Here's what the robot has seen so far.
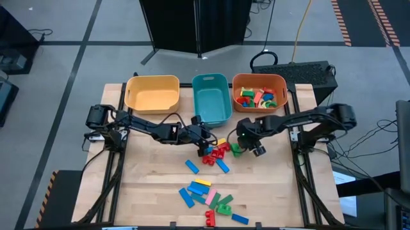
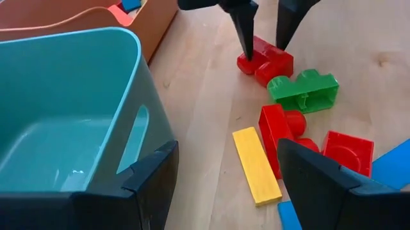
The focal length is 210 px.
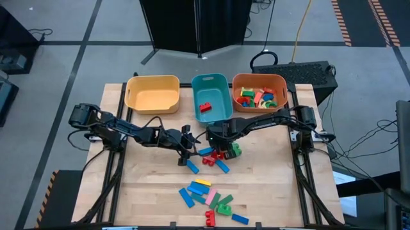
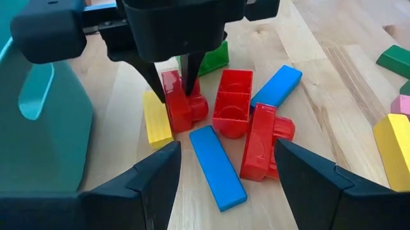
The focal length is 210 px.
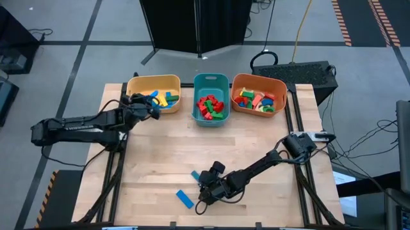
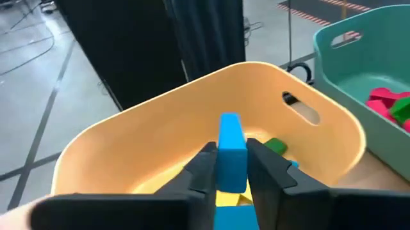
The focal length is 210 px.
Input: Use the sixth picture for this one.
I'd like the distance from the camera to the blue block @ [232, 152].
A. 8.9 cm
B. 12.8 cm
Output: A.
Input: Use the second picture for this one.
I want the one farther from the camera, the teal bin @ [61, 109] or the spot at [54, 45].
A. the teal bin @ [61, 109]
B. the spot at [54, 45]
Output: A.
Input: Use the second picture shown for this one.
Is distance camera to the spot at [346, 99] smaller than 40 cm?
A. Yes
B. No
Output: A.
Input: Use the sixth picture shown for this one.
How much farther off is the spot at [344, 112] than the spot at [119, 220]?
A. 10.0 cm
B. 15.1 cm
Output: B.
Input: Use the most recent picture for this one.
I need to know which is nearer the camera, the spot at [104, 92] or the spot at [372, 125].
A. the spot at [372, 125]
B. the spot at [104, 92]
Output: A.
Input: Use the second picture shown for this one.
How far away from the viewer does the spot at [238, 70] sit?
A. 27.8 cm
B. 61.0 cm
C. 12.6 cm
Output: A.
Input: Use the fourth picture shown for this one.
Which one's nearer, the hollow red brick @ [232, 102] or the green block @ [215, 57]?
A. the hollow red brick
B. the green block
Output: A.
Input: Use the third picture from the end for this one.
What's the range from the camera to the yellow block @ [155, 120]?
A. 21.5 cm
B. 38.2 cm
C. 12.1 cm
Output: A.
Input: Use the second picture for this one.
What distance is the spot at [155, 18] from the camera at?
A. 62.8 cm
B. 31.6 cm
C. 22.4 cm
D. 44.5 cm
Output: B.
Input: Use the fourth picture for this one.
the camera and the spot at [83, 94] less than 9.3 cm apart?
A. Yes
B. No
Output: B.
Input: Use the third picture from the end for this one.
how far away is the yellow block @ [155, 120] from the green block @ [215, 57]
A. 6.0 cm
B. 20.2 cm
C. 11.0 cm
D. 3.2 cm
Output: C.
